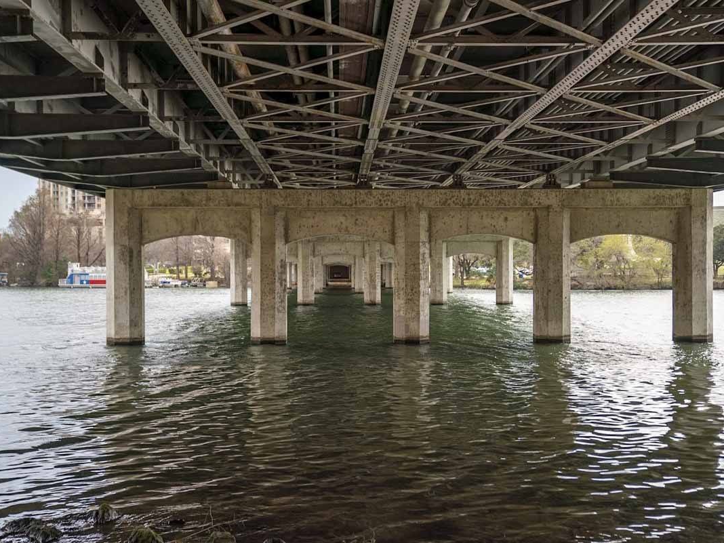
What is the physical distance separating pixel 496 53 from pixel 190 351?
1673 centimetres

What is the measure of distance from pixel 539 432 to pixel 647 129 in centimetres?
874

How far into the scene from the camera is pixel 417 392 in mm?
17170

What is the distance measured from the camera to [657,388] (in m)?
17.4

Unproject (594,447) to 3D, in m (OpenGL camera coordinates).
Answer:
(4.05, -3.06, -11.77)

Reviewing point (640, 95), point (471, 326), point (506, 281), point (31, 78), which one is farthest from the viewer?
point (506, 281)

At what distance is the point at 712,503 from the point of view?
9013 mm

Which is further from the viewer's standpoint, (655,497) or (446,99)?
(446,99)

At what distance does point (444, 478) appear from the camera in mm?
10031

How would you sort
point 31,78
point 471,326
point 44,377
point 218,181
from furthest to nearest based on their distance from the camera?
point 471,326 → point 218,181 → point 44,377 → point 31,78

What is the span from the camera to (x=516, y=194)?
26543 mm

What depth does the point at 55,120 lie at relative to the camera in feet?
49.9

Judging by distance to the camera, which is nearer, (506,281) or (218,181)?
(218,181)

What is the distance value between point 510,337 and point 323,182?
11509mm

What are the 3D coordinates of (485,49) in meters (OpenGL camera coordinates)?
(2.61, 4.71, -14.36)

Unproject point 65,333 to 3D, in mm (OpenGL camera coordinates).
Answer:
(-14560, -3062, -33582)

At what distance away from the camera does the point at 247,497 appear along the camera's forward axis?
9.24 m

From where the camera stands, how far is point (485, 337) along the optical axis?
30.9m

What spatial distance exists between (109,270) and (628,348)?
20.4 metres

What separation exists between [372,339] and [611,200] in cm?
1141

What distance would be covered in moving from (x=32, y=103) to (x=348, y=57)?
793 centimetres

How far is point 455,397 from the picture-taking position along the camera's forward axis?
16563mm

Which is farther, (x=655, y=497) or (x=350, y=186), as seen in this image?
(x=350, y=186)
